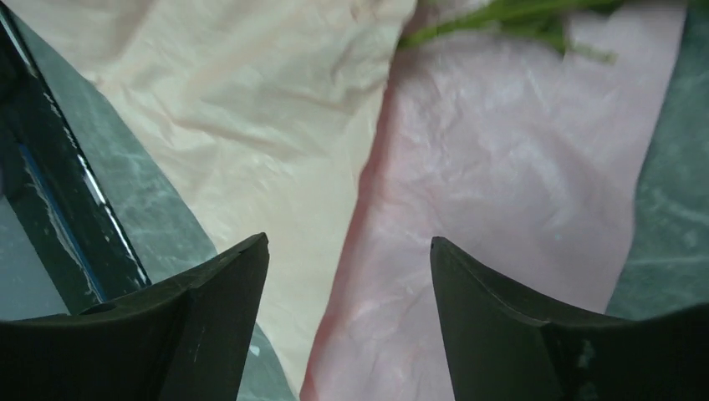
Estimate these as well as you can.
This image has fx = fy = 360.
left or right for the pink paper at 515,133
right
